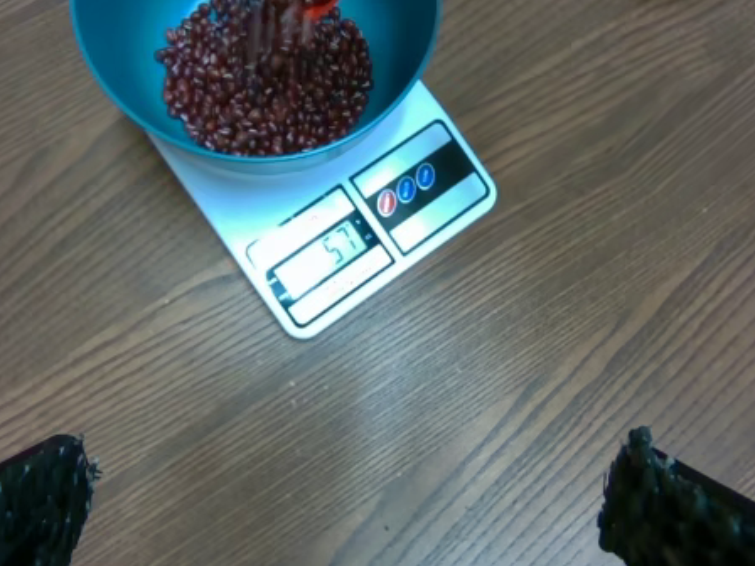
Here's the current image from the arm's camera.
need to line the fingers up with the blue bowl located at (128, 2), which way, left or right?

left

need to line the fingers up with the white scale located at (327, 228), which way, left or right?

left

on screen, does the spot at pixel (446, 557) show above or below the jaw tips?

below

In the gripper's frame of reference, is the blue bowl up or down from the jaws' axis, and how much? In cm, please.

7.5 up

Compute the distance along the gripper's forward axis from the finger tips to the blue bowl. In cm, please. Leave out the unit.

23.9

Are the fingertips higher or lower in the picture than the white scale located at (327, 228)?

lower

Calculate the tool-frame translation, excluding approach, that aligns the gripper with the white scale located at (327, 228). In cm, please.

1.7 left / 4.2 down

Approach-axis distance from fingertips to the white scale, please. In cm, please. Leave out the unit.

22.4

